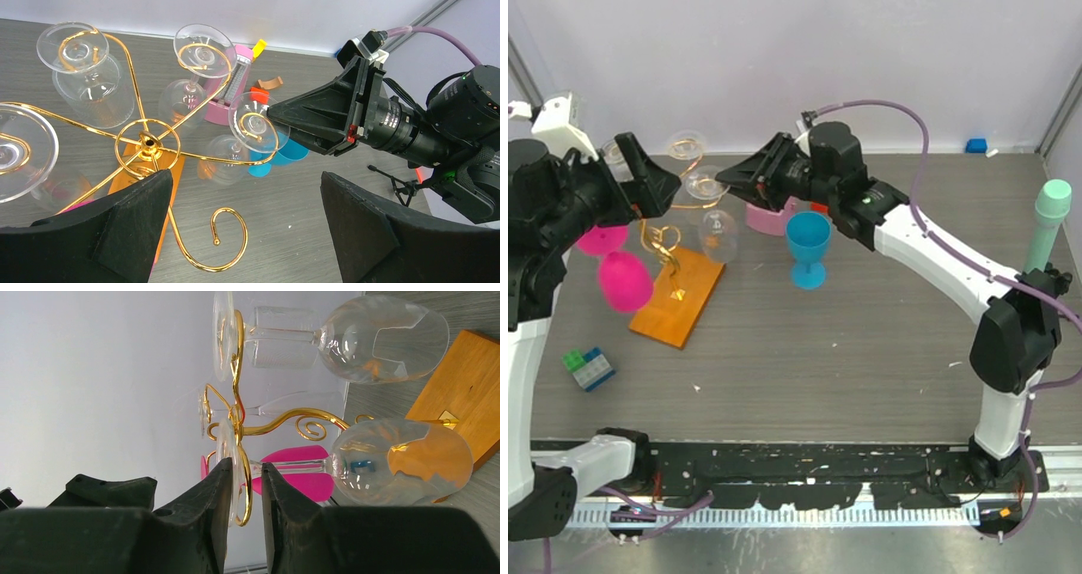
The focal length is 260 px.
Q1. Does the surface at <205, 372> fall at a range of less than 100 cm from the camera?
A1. Yes

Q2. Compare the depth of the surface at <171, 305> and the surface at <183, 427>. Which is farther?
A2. The surface at <183, 427>

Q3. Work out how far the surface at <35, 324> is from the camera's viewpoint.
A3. ~47.2 cm

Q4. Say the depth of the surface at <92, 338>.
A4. ~50.3 cm

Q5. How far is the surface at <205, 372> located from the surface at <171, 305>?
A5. ~14.9 cm

